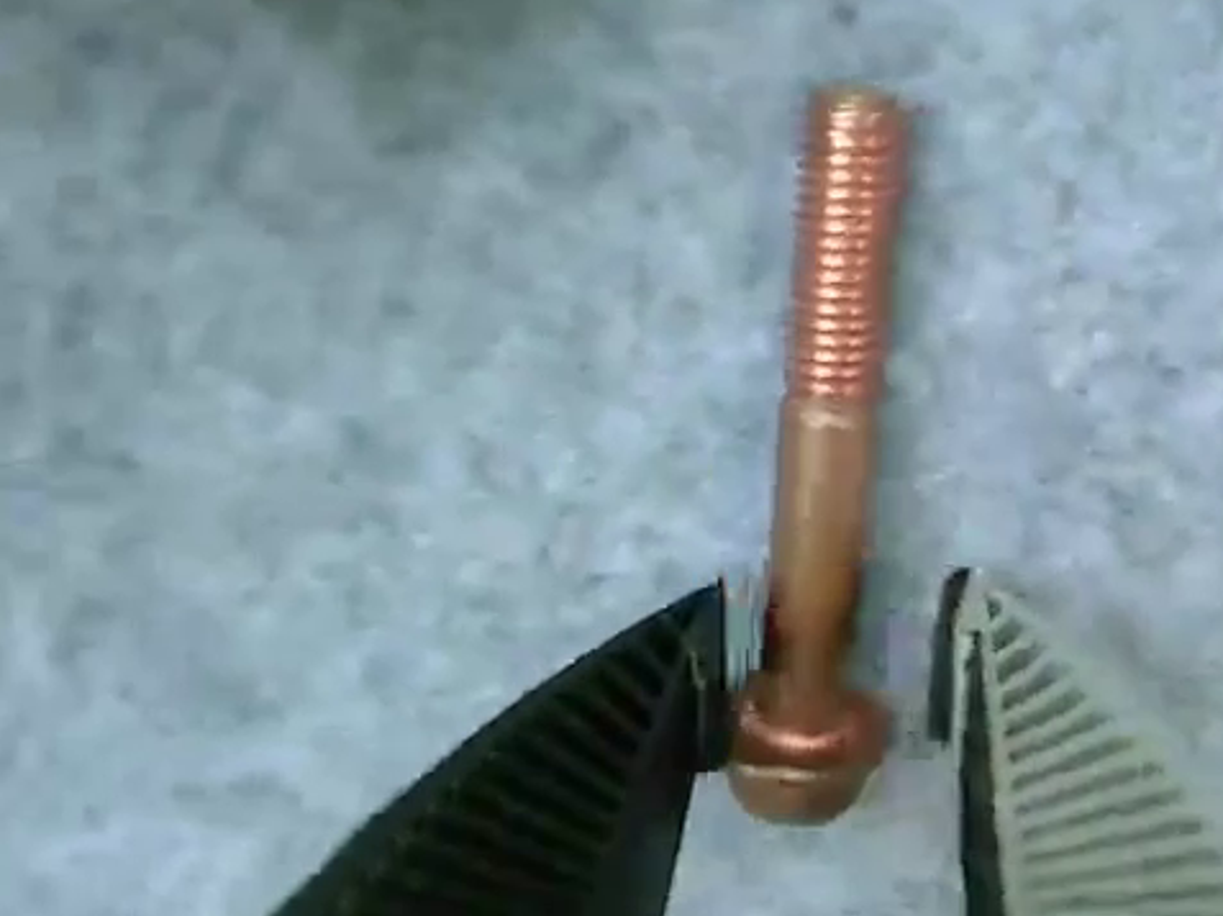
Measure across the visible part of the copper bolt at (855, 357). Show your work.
True size ~ 7.3 cm
Opposite edges: (799, 821), (887, 95)
Size in pixels = sqrt((887 - 799)**2 + (821 - 95)**2) = 731 px
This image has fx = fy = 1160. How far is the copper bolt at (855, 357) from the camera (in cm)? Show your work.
Distance = focal length * true size / size in pixels = 1160 * 7.3 / 731 = 11.6 cm
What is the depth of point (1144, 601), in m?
0.128
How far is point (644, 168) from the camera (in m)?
0.102
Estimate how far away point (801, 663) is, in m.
0.120
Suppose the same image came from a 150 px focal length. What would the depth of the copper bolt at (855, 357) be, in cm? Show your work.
Distance = focal length * true size / size in pixels = 150 * 7.3 / 731 = 1.5 cm
